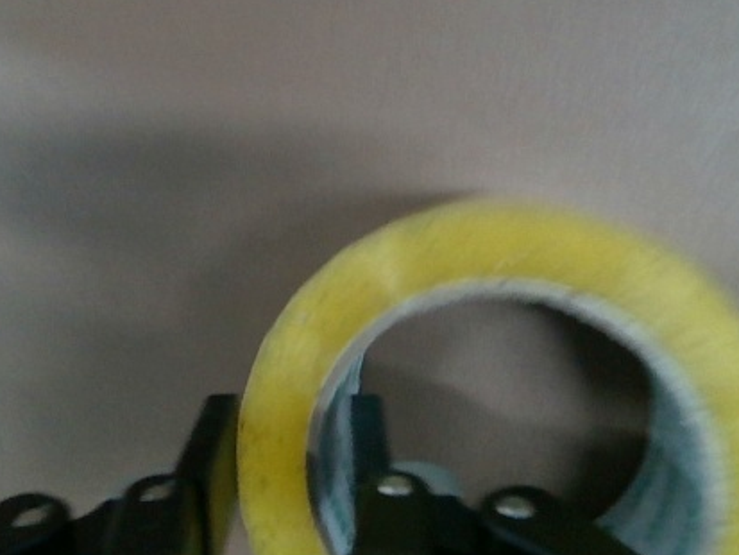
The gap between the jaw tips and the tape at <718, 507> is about 90 mm.
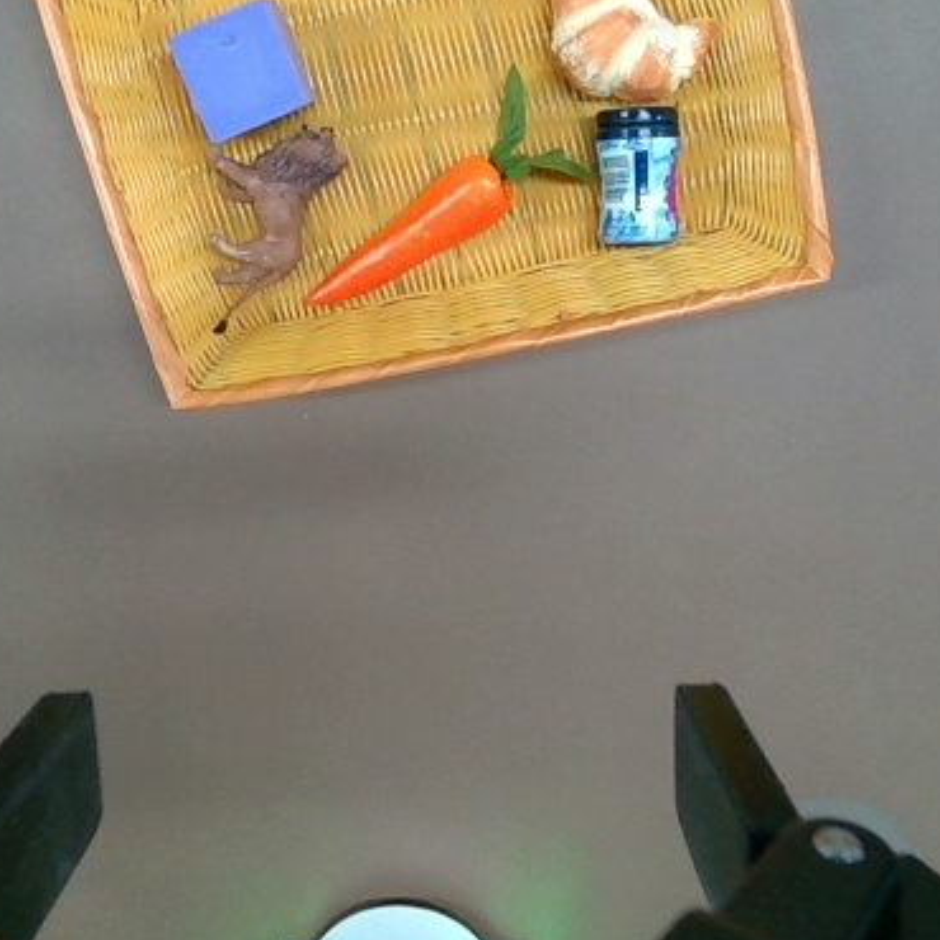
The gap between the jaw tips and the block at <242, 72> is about 439 mm.
